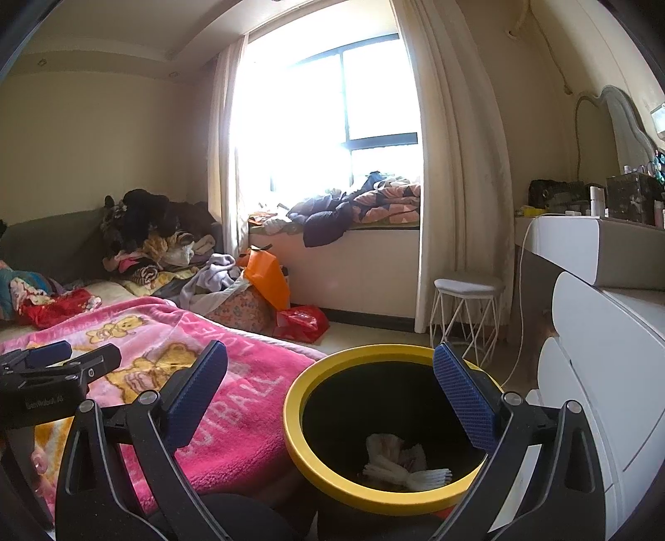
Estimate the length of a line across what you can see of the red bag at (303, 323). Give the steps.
True span ≈ 34.9 cm
Opposite edges: (276, 321), (329, 325)
Span in pixels = √((329 - 276)² + (325 - 321)²) = 53 px
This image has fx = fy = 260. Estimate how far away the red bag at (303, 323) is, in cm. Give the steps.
Depth = focal length · true span / span in pixels = 260 · 34.9 / 53 = 171.2 cm
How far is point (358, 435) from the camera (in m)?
0.365
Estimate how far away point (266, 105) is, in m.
2.357
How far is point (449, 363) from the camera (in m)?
0.098
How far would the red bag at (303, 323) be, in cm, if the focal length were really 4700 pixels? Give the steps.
Depth = focal length · true span / span in pixels = 4700 · 34.9 / 53 = 3094.9 cm
